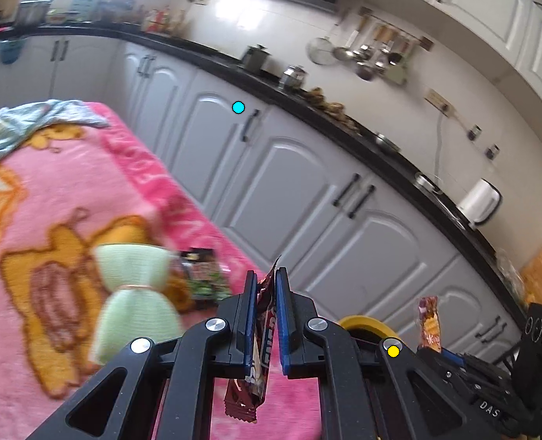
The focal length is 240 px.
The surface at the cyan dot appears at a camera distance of thirty-two inches.
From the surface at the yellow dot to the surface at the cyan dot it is thirty-five inches.
